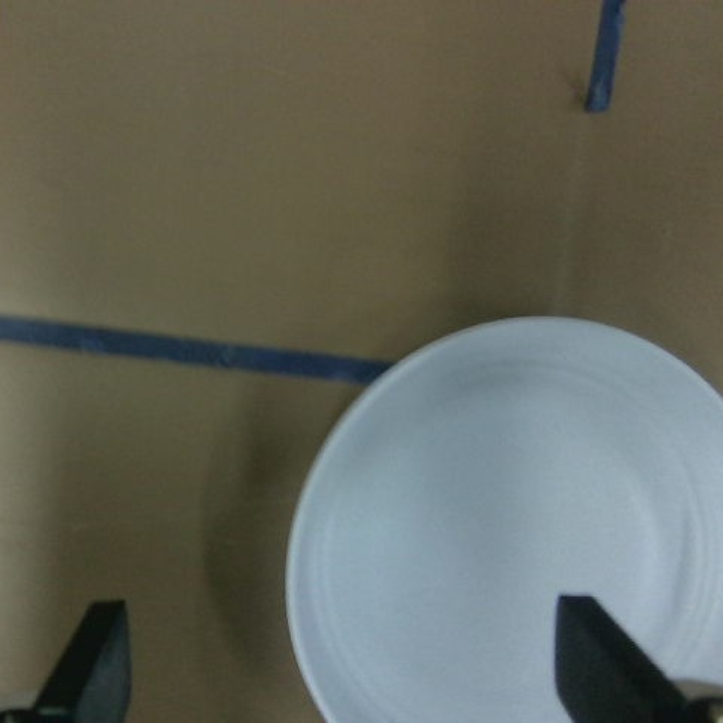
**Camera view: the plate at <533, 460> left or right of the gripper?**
Right, no doubt.

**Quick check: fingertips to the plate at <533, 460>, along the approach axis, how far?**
132 millimetres or so.

